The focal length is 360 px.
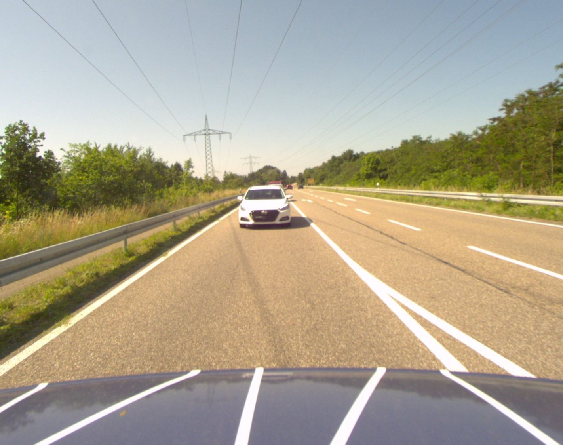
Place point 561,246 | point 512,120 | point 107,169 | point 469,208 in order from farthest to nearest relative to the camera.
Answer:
point 512,120 → point 107,169 → point 469,208 → point 561,246

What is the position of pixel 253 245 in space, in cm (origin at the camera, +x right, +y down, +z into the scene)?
(-82, 61, 990)

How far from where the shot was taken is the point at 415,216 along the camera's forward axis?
624 inches

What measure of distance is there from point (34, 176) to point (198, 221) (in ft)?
24.7

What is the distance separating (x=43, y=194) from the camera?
14645 millimetres

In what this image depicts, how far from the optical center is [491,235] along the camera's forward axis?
1046cm

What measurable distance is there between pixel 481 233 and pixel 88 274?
1029 centimetres

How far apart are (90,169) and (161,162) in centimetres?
3119

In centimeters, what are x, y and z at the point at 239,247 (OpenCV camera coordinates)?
(-114, 63, 947)

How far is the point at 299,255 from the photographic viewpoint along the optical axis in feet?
27.5

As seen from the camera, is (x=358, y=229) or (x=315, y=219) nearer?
(x=358, y=229)

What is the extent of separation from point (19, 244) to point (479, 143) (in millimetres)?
39501

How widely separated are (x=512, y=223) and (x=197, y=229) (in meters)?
10.8

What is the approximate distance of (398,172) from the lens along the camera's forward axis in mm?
55766

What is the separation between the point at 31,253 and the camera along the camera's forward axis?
9098 mm

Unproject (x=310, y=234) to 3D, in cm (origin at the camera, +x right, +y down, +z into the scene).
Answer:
(87, 33, 1165)

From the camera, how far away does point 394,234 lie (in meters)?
11.2

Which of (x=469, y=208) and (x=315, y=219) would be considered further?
(x=469, y=208)

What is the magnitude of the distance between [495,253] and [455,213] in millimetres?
9320

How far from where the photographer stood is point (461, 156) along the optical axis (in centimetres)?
3457

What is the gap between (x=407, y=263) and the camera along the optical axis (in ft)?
24.2

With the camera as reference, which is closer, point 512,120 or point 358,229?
point 358,229

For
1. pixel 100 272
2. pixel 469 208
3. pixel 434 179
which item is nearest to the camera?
pixel 100 272
